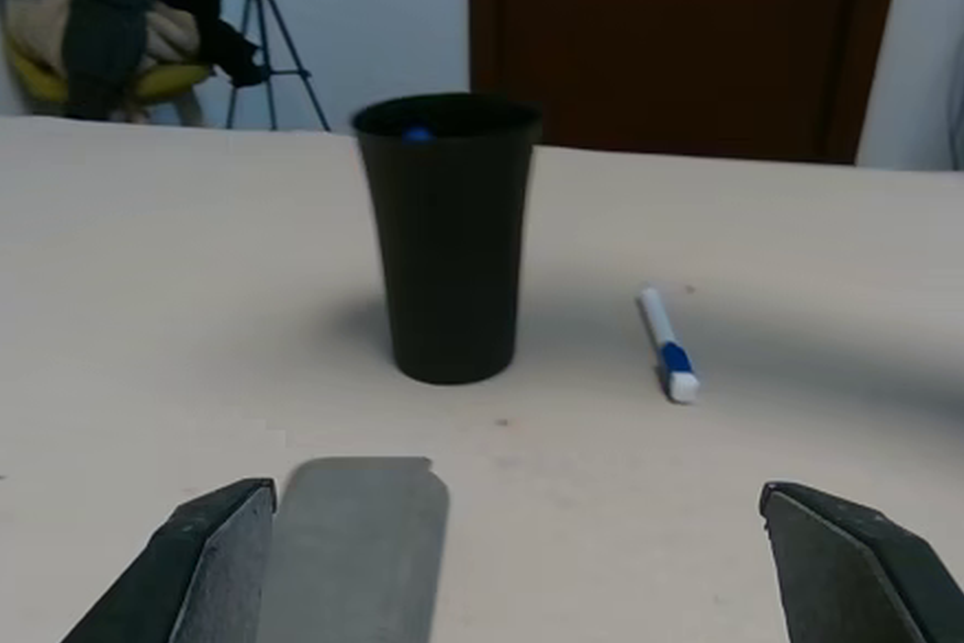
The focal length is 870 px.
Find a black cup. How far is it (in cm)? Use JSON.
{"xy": [444, 154], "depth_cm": 33.1}
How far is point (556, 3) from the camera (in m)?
2.030
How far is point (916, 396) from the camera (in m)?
0.371
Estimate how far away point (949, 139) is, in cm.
179.6
